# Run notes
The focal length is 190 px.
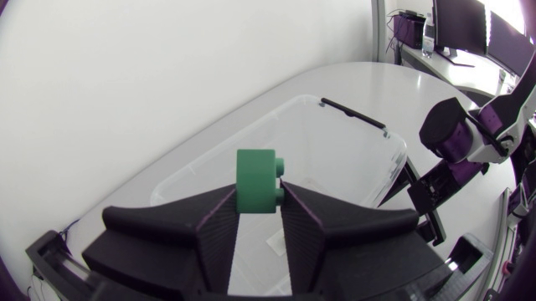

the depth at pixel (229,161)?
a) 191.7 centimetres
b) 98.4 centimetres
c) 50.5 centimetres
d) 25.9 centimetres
d
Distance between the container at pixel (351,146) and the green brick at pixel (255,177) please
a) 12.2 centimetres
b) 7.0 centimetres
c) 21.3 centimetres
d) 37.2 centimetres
c
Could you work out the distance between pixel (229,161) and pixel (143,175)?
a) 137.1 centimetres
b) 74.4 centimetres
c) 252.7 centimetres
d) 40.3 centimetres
d
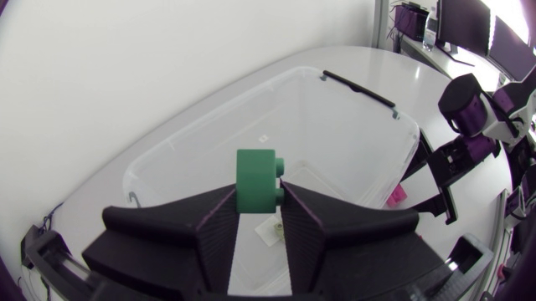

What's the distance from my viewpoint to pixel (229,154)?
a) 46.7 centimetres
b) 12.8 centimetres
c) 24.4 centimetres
c
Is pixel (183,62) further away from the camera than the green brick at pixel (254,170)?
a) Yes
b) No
a
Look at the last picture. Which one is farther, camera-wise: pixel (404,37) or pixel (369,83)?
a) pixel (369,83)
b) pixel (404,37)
b
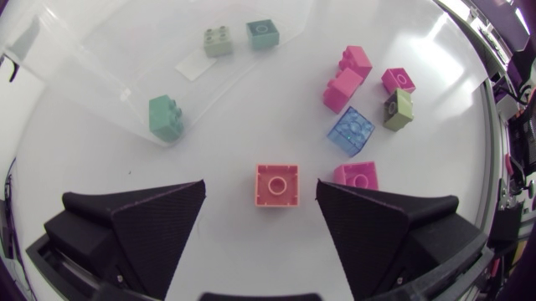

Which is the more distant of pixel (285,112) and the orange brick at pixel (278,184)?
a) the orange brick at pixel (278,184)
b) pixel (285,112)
b
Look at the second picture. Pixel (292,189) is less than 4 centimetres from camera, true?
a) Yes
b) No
b
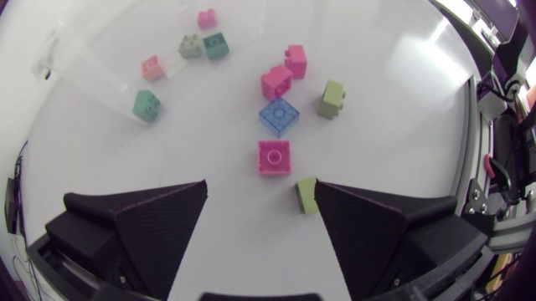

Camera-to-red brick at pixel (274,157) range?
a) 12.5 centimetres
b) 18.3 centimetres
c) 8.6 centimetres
b
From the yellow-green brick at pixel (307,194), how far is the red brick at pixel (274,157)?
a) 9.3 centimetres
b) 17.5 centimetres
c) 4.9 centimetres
c
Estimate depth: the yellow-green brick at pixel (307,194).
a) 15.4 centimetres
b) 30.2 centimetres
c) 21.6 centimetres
a
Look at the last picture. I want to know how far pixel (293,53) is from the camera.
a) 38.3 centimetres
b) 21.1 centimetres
b
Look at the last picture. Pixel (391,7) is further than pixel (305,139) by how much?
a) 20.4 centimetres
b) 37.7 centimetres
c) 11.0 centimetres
c
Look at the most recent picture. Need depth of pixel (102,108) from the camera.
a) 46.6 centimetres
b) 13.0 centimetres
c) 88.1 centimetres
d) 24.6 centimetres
d
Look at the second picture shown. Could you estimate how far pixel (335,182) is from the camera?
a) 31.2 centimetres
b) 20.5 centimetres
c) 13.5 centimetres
a
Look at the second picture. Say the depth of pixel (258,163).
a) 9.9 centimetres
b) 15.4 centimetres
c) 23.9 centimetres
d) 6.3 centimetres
a
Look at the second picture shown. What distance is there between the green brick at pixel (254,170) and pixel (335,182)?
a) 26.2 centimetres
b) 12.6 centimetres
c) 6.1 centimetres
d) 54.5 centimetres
a
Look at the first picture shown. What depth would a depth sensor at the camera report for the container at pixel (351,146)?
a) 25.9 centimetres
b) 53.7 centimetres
a
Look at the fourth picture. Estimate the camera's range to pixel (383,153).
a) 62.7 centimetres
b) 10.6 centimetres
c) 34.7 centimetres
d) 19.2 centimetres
d
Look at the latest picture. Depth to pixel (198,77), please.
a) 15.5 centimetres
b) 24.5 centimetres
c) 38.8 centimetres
b
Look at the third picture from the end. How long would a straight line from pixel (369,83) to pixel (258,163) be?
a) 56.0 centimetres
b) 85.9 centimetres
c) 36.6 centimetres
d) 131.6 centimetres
a
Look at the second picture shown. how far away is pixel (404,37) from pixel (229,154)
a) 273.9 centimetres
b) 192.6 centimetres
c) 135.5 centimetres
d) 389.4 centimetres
c
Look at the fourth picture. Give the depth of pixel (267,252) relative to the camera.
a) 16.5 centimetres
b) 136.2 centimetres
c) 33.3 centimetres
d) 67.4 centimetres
a
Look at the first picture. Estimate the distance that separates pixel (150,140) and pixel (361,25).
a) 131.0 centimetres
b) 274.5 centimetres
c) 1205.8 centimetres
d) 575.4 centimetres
a
